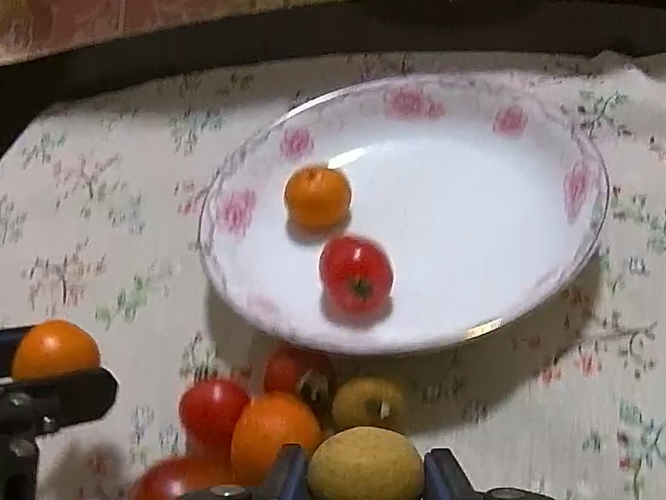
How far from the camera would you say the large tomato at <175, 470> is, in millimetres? 195mm
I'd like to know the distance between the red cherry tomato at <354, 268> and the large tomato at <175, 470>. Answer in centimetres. 10.4cm
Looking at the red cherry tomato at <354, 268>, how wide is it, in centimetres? 2.9cm
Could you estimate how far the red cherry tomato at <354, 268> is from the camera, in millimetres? 247mm
